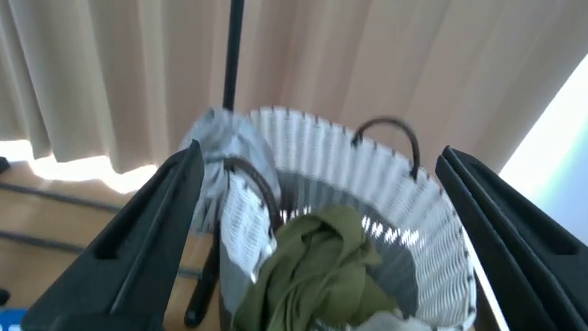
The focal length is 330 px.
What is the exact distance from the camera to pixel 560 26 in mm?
685

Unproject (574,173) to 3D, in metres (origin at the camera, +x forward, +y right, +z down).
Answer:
(0.688, 0.608, 0.017)

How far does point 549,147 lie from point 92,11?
3.606 feet

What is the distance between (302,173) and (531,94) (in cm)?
57.4

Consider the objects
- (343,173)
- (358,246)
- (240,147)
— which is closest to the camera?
(358,246)

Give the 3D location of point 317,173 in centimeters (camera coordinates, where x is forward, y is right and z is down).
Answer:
(73.4, 5.3, 1.9)

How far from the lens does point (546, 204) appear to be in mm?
745

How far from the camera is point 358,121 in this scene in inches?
36.53

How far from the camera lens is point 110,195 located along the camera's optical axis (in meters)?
0.91

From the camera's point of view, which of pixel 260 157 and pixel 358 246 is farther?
pixel 260 157

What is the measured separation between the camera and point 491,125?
83.9 centimetres

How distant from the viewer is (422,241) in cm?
55.2

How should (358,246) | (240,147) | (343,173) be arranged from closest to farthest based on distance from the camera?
(358,246), (240,147), (343,173)

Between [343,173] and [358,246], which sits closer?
[358,246]

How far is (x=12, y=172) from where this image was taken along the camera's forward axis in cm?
91.1

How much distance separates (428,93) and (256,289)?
2.270ft

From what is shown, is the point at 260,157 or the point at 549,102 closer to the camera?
the point at 260,157

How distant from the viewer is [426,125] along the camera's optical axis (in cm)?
89.3

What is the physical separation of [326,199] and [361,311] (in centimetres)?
40.3

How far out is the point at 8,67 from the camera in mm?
846

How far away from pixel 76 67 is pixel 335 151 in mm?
714

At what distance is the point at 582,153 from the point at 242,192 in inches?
28.60

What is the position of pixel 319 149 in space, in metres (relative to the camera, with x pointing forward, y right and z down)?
(0.708, 0.056, -0.034)
